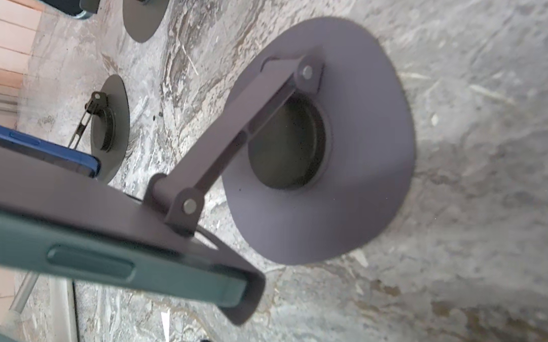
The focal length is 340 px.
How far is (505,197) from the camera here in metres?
0.095

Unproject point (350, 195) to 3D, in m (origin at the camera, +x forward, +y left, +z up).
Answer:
(0.119, -0.023, -0.008)

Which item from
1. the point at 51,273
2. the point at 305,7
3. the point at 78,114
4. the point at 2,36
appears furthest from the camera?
the point at 2,36

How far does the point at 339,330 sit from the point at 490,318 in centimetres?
4.1

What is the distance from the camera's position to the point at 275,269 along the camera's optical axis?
0.138 m

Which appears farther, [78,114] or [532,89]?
[78,114]

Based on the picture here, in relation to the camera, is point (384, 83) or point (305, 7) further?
point (305, 7)

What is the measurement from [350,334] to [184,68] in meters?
0.148

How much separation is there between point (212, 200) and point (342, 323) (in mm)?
78

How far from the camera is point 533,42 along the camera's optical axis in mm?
93

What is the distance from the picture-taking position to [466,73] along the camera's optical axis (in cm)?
10.1

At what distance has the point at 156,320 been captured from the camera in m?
0.194

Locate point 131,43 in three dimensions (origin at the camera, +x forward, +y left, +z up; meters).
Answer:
(0.241, 0.109, 0.092)

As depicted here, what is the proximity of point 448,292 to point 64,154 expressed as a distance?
20.5cm

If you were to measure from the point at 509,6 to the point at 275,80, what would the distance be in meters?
0.059

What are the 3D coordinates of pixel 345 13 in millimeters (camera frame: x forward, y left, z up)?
(124, -23, 50)

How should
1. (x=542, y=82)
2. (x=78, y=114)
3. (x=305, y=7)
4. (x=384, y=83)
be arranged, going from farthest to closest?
(x=78, y=114)
(x=305, y=7)
(x=384, y=83)
(x=542, y=82)

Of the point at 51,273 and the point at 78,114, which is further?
the point at 78,114

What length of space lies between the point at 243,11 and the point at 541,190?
4.86 inches

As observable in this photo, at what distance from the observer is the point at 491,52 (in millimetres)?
98

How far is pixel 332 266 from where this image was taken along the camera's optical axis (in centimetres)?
12.2

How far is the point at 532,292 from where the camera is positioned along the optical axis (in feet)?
0.297

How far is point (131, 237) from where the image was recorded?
0.204 feet
